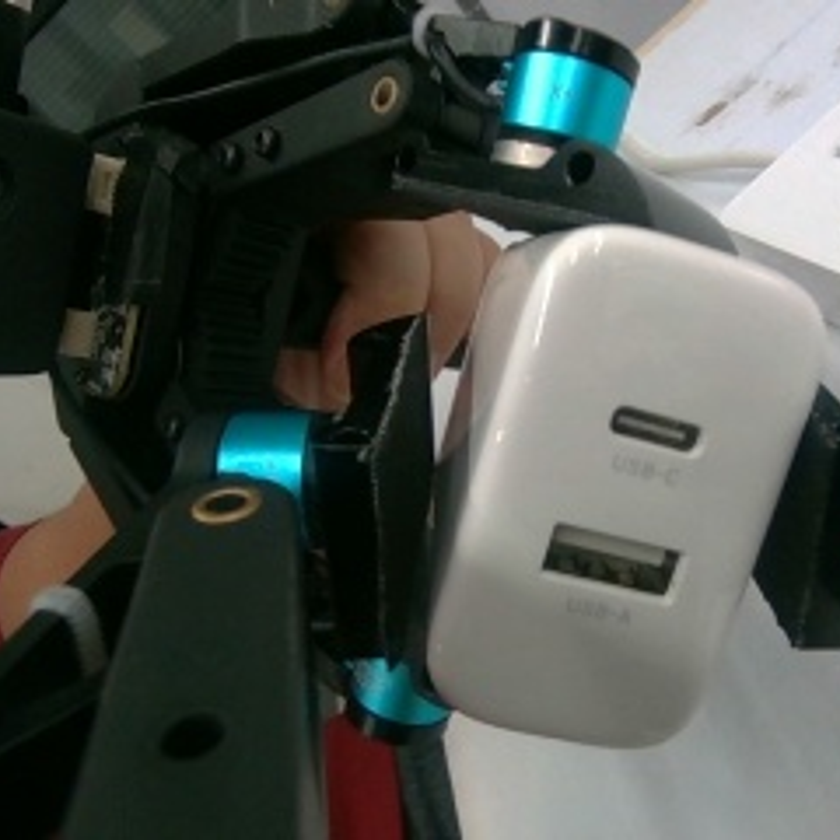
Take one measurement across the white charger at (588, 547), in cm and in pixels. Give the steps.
Physical size: about 5.1 cm
Opposite edges: (533, 732), (680, 243)
Size in the image = sqrt((680 - 533)^2 + (732 - 243)^2) = 511 px
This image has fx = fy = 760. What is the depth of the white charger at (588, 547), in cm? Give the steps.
Distance = focal length * physical size / size in the image = 760 * 5.1 / 511 = 7.6 cm
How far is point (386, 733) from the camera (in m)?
0.103
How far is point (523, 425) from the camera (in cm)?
7.2
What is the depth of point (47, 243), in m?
0.130
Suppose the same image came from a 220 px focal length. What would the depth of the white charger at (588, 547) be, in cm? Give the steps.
Distance = focal length * physical size / size in the image = 220 * 5.1 / 511 = 2.2 cm
